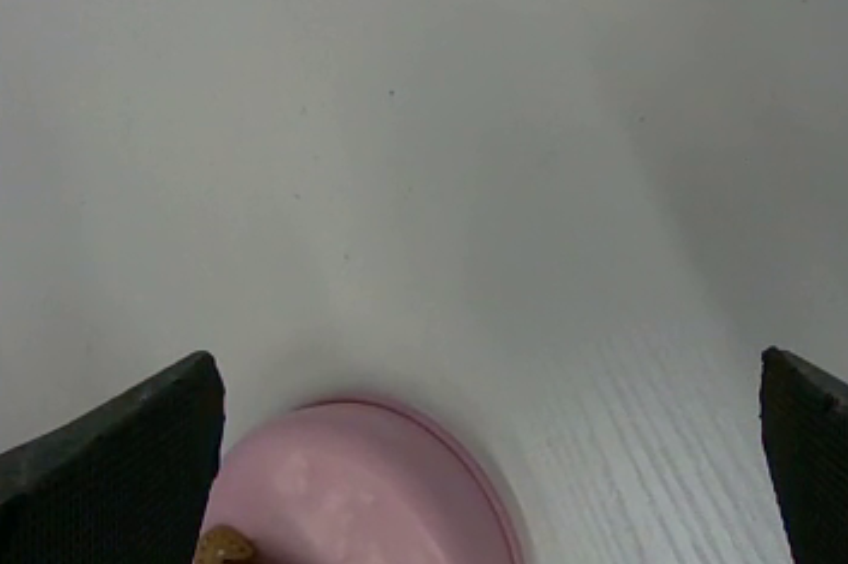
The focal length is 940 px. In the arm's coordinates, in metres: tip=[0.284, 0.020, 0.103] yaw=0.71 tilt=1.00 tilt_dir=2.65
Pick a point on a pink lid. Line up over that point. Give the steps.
Pink lid: pixel (361, 505)
Going straight down, the gripper lands at: (671, 341)
Error right in the picture ~ -0.077 m
Error up in the picture ~ -0.043 m
Picture right, in the arm's axes = (cos(yaw), sin(yaw)) = (cos(0.71), sin(0.71)) = (0.758, 0.652)
Picture up, in the arm's axes = (-sin(yaw), cos(yaw)) = (-0.652, 0.758)
Move = error right * picture right + error up * picture up = -0.077 * (0.758, 0.652) + (-0.043) * (-0.652, 0.758) = (-0.030, -0.083) m
New position = tip + move = (0.284, 0.020) + (-0.030, -0.083) = (0.254, -0.063) m
Distance to move = sqrt((-0.030)**2 + (-0.083)**2) = 0.088 m
Lined up before moving (within 0.02 m)? 0.088 >= 0.02, so no
